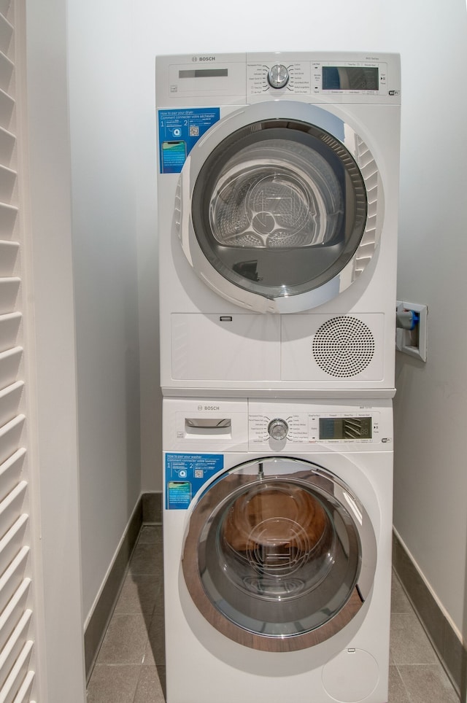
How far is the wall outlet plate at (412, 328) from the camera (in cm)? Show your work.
Opposite edges: (412, 303), (410, 356)
Actual size ~ 18.8 cm
Size in the image = sqrt((412 - 410)**2 + (356 - 303)**2) = 53 px
Focal length ~ 520 px
Depth = focal length * actual size / size in the image = 520 * 18.8 / 53 = 184.5 cm
